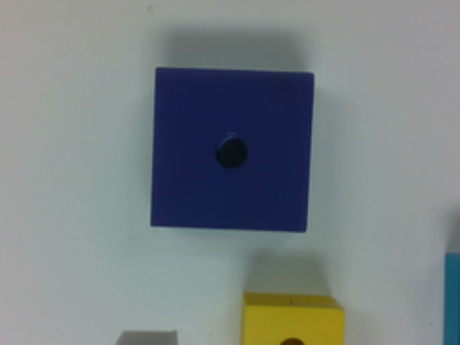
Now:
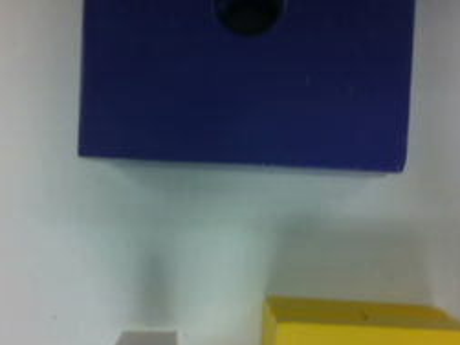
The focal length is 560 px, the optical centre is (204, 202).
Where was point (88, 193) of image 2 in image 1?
[150, 238]
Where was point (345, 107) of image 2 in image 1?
[278, 202]
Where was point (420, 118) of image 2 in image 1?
[323, 198]
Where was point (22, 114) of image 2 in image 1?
[115, 197]
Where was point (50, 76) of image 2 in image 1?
[130, 177]
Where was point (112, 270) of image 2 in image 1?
[162, 278]
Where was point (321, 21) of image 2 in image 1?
[266, 161]
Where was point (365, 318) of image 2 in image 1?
[291, 303]
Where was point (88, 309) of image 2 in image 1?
[150, 299]
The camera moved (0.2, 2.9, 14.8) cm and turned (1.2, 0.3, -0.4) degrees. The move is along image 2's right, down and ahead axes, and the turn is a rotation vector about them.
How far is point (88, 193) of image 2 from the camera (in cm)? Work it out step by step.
Match in image 1: (150, 238)
Lens distortion: small
Corrected for the turn = (150, 238) rotated by (-1.2, -0.3, 0.4) degrees = (147, 249)
Shift in x = 147 - 88 = 59 px
Pixels from centre = 147 - 204 = -57 px
Depth = (focal length * move right - pixels from centre * move ahead) / shift = (560 * 0.2 - (-57) * 14.8) / 59 = (112 - (-843.6)) / 59 = 955.6 / 59 = 16.2 cm
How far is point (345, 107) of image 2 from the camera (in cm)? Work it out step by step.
Match in image 1: (278, 202)
Lens distortion: small
Corrected for the turn = (278, 202) rotated by (-1.2, -0.3, 0.4) degrees = (275, 214)
Shift in y = 214 - 107 = 107 px
Pixels from centre = 214 - 202 = 12 px
Depth = (focal length * move down - pixels from centre * move ahead) / shift = (560 * 2.9 - 12 * 14.8) / 107 = (1624 - 177.6) / 107 = 1446.4 / 107 = 13.5 cm
